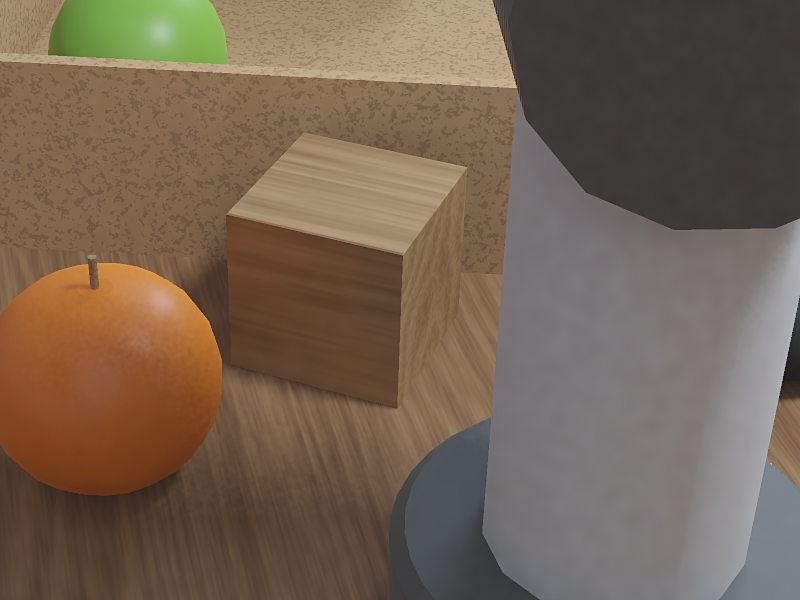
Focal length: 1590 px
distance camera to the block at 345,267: 48.7 cm
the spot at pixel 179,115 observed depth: 54.8 cm
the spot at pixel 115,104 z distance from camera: 54.7 cm
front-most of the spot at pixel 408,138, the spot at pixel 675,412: The spot at pixel 675,412
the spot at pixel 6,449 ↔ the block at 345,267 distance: 11.4 cm
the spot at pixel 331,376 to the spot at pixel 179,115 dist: 11.0 cm
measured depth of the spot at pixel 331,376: 51.2 cm
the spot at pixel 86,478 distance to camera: 44.4 cm
